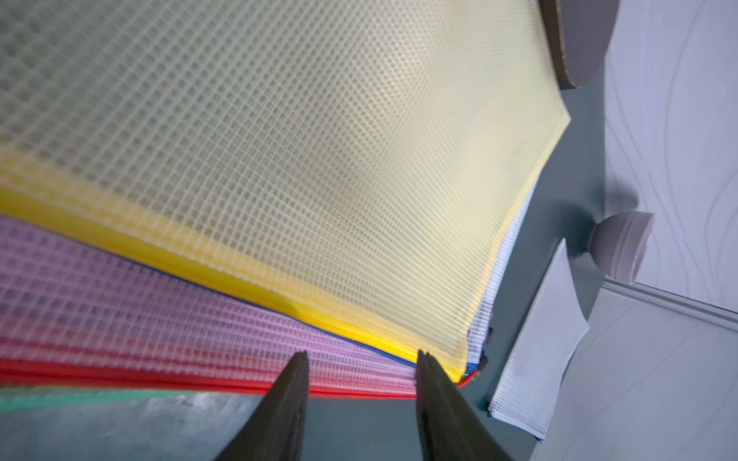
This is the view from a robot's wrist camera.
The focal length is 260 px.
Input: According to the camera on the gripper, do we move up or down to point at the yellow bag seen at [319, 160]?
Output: Up.
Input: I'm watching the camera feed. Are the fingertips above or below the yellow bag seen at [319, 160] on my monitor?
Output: Below.
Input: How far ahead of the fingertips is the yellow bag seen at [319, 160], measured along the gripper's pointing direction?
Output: 1.7in.
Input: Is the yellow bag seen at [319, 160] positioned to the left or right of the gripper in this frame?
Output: Left.
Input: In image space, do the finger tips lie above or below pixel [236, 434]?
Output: Above.
